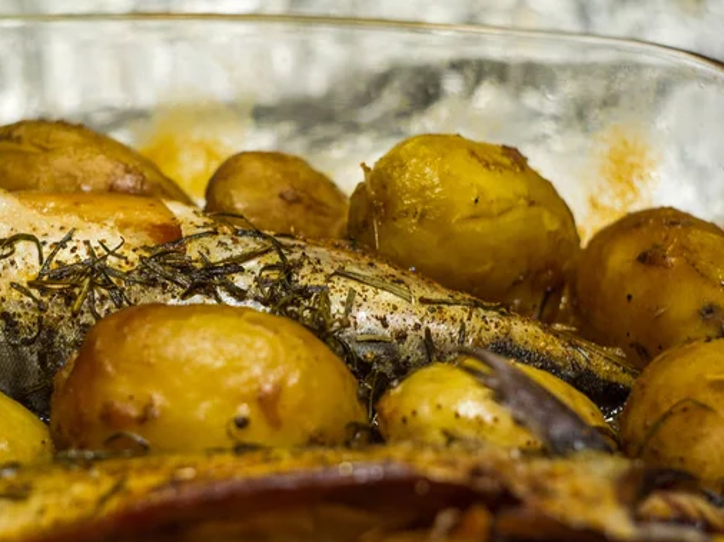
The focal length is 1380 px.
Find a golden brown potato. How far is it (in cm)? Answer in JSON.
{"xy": [202, 382], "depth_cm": 26.0}
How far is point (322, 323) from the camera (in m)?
0.30
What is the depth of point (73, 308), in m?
0.31
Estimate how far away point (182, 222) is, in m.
0.33
